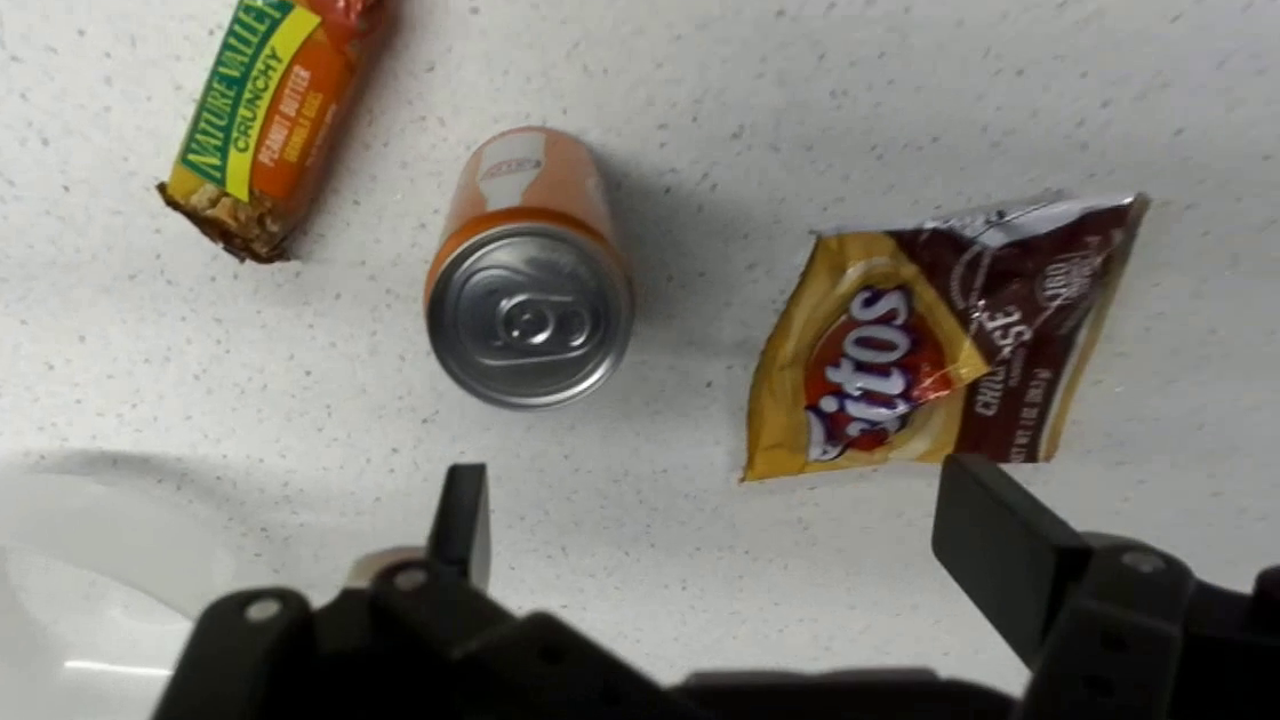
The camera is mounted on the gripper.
What's the can's width (cm)? Answer: 4.8 centimeters
distance camera the can
Answer in cm. Answer: 19.8 centimeters
